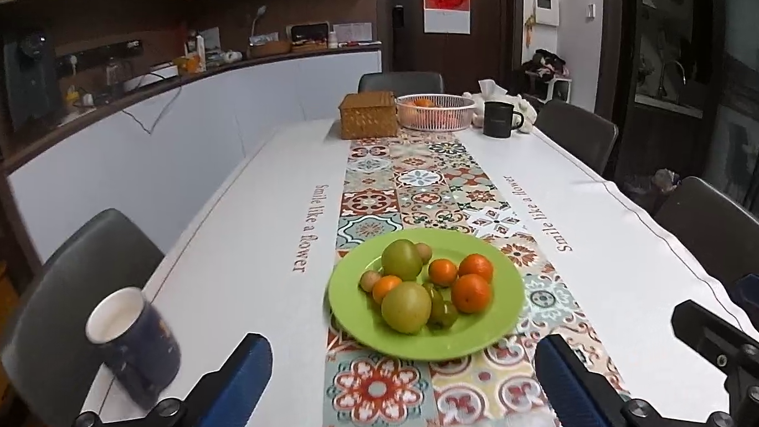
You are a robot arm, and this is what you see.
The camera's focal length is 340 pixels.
Operator: Is a right pan the correct fix for the black mug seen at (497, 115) being off-centre?
Robot: yes
Operator: Would taping a card over the left half of the image leave the black mug mostly uncovered?
Robot: yes
Operator: If a sensor reports each object's distance from the lens in meters, which reading would be higher, the black mug or the orange seen at (470, 292)?
Robot: the black mug
Operator: Which of the orange seen at (470, 292) or the black mug leaves more empty space between itself and the top of the image?
Robot: the orange
